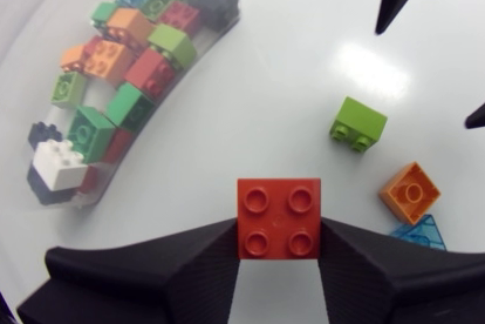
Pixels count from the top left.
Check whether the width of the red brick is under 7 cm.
Yes.
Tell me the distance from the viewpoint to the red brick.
Roughly 9.4 cm.
